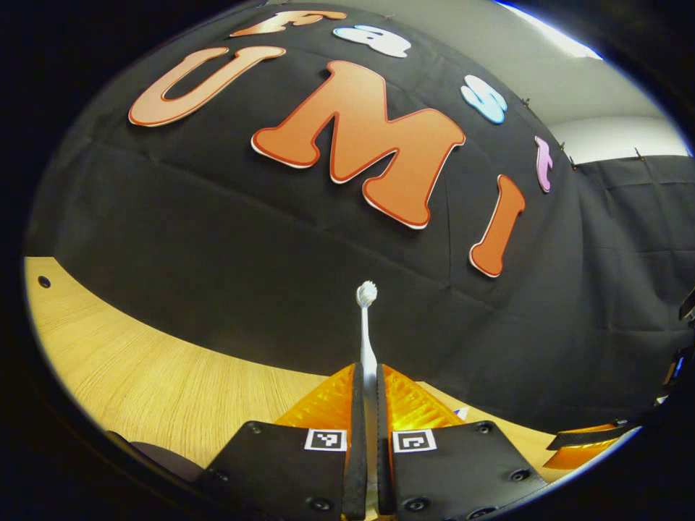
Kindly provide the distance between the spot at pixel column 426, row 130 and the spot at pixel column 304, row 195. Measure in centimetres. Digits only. 32.1
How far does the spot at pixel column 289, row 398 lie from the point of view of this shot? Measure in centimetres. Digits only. 35.3
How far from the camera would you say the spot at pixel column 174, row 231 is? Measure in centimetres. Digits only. 31.3
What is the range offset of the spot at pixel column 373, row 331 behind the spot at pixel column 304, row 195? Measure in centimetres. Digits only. 10.2
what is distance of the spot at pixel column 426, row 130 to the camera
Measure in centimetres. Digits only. 42.1
